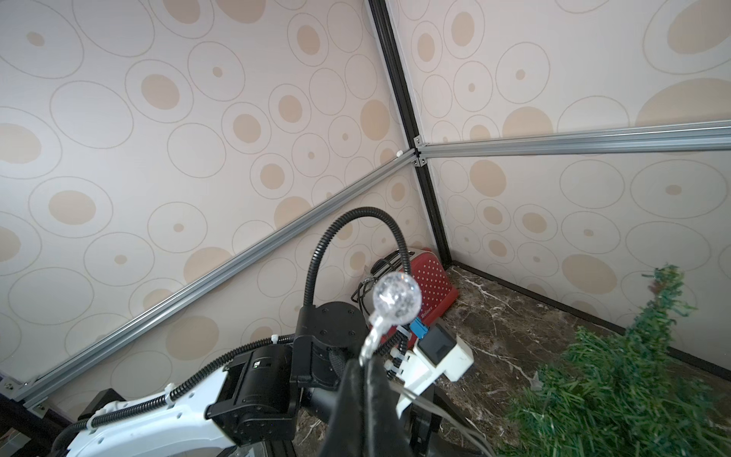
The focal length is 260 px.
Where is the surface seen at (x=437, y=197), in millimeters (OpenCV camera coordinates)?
(258, -98, 896)

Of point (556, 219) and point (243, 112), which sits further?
point (556, 219)

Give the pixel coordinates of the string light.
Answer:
(397,294)

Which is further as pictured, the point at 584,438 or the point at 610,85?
the point at 610,85

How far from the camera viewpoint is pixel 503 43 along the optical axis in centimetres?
50.3

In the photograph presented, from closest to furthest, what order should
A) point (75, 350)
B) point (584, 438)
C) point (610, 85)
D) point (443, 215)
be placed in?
point (584, 438) < point (610, 85) < point (75, 350) < point (443, 215)

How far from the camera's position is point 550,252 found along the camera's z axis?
66.1 cm

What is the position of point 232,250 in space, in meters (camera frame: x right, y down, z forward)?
(-0.315, 0.052, 0.611)

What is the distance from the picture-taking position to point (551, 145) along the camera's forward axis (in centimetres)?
50.4

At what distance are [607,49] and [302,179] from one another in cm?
62.1

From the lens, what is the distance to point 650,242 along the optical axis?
48.7 centimetres

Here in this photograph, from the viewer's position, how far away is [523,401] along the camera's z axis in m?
0.323

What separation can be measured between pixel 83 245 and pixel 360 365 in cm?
64.3

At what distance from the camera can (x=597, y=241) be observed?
0.561 meters

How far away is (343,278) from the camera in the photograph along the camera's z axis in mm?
797

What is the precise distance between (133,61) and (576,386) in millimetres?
794

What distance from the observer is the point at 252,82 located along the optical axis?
56.5 centimetres

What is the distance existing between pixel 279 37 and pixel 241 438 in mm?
680
